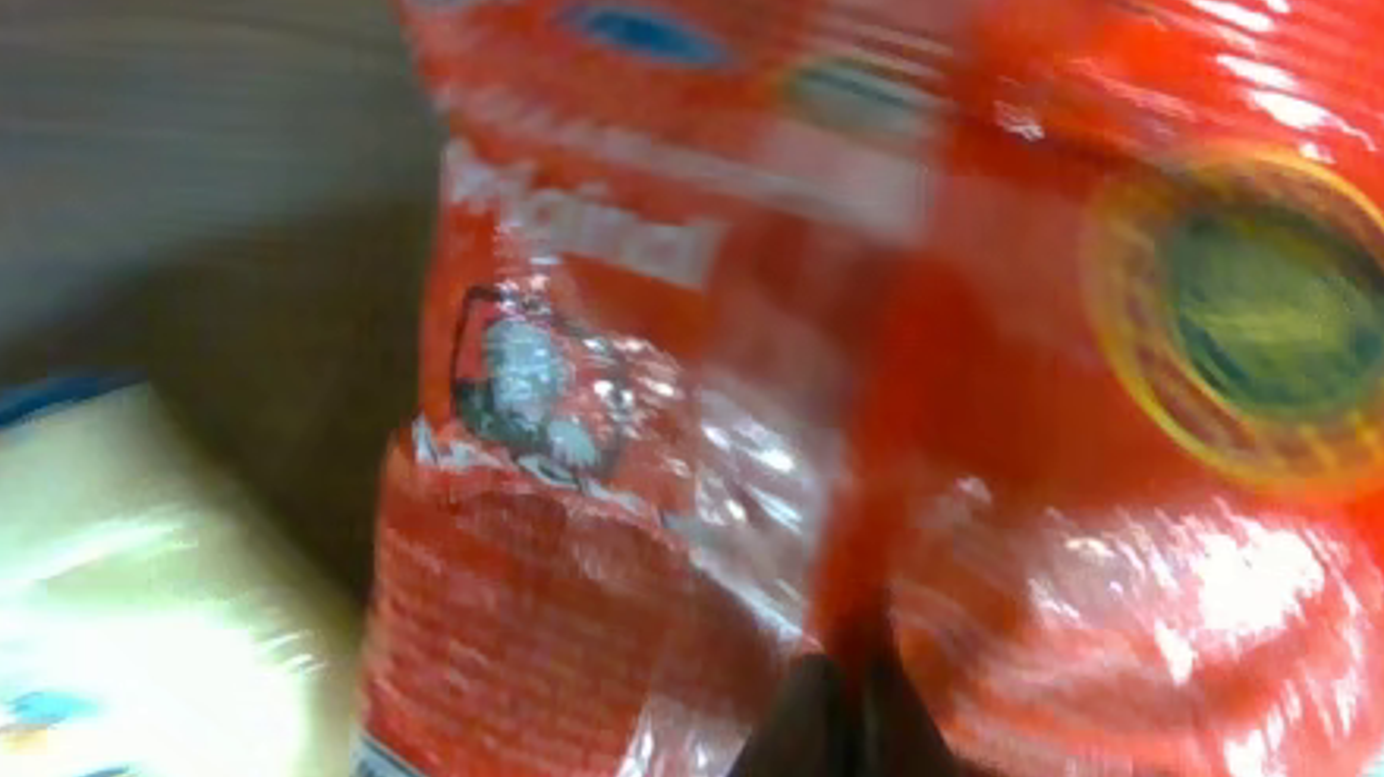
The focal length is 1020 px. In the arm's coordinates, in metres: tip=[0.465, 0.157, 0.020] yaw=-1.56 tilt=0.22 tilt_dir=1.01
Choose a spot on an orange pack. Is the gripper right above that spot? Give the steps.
Orange pack: at (1086, 193)
Where the gripper would land: (864, 631)
Error right in the picture ≈ 0.020 m
Error up in the picture ≈ 0.044 m
Picture right, in the arm's axes = (cos(yaw), sin(yaw)) = (cos(-1.56), sin(-1.56)) = (0.011, -1.000)
Picture up, in the arm's axes = (-sin(yaw), cos(yaw)) = (1.000, 0.011)
Move = error right × picture right + error up × picture up = 0.020 × (0.011, -1.000) + 0.044 × (1.000, 0.011) = (0.044, -0.020) m
New position = tip + move = (0.465, 0.157) + (0.044, -0.020) = (0.509, 0.137) m
Distance to move = √(0.044² + (-0.020)²) = 0.048 m
Lined up (within 0.02 m)? 0.048 ≥ 0.02, so no
